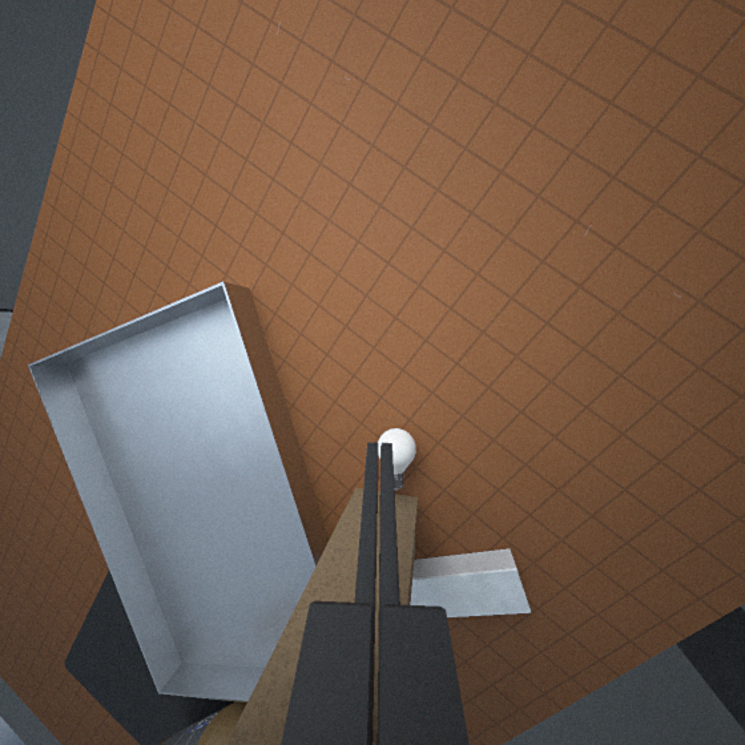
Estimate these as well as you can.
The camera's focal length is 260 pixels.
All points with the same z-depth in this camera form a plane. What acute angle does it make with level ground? 16°
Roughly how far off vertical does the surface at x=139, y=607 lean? 0°
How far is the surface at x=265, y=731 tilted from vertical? 0°
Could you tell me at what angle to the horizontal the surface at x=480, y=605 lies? 0°
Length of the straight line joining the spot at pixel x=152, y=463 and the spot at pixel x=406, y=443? 24.0 centimeters
